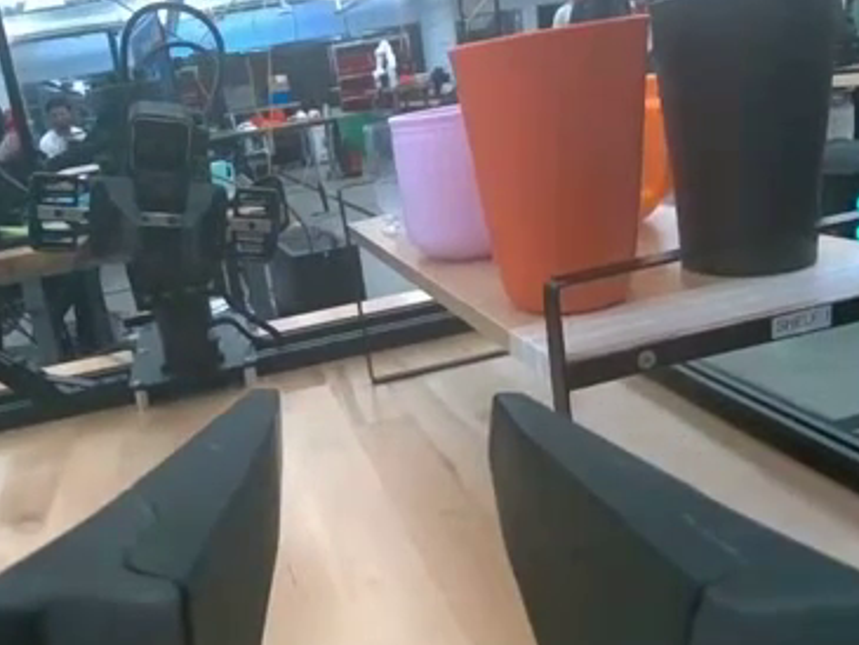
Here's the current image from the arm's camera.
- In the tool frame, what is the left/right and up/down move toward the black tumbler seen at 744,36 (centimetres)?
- 16.4 cm right, then 5.2 cm up
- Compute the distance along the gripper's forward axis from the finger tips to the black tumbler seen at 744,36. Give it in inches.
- 9.4 in
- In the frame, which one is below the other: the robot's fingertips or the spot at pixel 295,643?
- the spot at pixel 295,643
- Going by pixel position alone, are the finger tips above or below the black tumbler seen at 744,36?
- below
